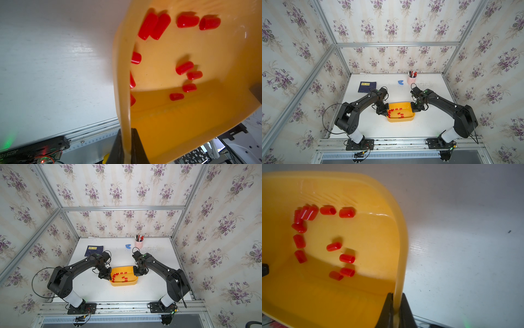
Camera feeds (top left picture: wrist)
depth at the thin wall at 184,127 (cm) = 15.2
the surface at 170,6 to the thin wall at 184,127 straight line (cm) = 16.2
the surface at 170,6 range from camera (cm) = 8.9
